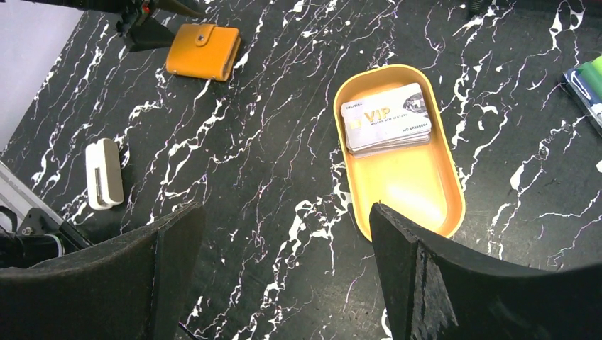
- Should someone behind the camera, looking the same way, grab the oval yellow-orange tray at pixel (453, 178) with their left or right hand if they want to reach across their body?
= left
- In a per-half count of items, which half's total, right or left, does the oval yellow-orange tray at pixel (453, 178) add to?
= right
